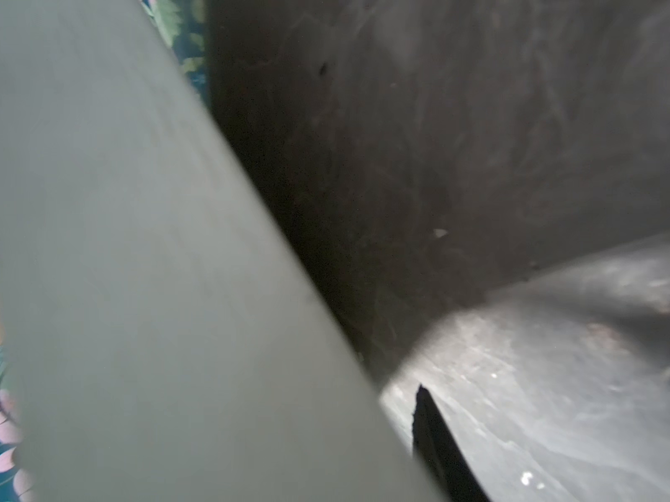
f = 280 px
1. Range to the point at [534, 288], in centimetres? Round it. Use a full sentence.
The range from the camera to the point at [534, 288] is 8 cm.
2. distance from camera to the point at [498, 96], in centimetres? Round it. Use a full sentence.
Judging by eye, the point at [498, 96] is 6 cm from the camera.
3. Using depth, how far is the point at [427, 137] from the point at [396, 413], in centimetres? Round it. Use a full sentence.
The 3D distance between the point at [427, 137] and the point at [396, 413] comes to 19 cm.
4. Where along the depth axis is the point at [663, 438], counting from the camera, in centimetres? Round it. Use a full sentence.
The point at [663, 438] lies at roughly 6 cm from the camera.
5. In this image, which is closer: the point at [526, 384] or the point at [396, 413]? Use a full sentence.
The point at [526, 384] and the point at [396, 413] differ in depth, and the closer of them is the point at [526, 384].
